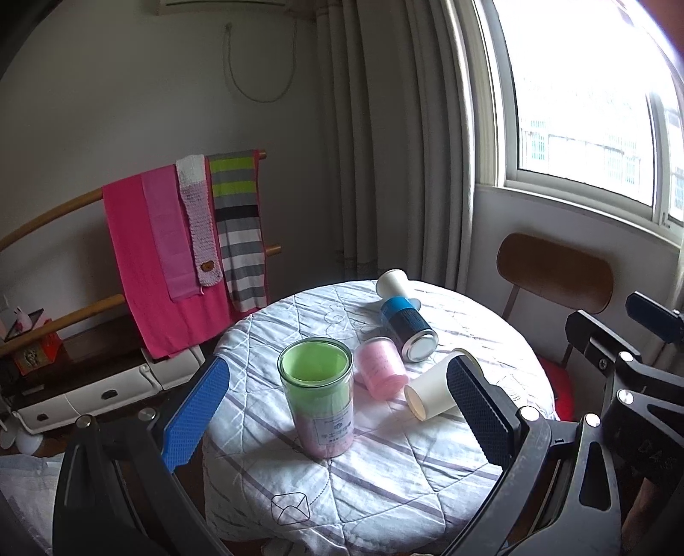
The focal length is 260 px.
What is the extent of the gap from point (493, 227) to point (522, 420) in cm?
97.0

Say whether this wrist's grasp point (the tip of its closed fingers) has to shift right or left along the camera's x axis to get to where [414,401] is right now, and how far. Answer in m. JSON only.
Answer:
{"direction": "right", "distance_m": 0.094}

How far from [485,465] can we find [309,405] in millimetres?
213

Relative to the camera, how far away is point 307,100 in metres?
1.335

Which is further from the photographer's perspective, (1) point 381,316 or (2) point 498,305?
(2) point 498,305

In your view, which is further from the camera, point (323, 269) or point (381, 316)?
point (323, 269)

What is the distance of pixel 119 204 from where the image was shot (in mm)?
747

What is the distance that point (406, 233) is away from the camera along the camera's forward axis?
1.152 metres

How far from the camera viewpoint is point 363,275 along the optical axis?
143.2 cm

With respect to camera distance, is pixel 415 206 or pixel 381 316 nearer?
pixel 381 316

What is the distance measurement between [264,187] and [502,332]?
1342 mm

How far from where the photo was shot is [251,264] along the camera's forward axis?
1.144 m

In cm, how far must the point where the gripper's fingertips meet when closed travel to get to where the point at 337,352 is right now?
11.8

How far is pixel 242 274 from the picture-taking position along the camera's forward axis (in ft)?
3.687

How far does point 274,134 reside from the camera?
4.277ft

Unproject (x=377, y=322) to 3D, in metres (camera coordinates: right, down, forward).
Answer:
(0.078, 0.077, 0.487)

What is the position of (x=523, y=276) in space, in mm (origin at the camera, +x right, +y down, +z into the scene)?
(620, -19, 714)

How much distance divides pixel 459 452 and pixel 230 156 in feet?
3.927

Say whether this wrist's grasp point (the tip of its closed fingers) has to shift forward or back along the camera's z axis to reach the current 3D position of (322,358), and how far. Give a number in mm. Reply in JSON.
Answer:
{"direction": "forward", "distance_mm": 126}

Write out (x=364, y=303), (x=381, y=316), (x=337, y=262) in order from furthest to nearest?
(x=337, y=262), (x=364, y=303), (x=381, y=316)

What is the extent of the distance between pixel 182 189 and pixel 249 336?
0.783 m

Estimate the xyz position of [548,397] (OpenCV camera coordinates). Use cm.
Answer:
(31.6, 17.2, 26.8)

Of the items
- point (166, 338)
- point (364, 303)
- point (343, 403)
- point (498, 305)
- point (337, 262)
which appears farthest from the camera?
point (337, 262)

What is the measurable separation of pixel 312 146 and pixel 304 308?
125.8 centimetres

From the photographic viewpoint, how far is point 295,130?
4.461 ft

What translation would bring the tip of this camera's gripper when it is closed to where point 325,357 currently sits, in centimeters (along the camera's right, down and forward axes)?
(-1.0, 4.1, 12.4)

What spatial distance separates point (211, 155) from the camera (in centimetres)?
93.2
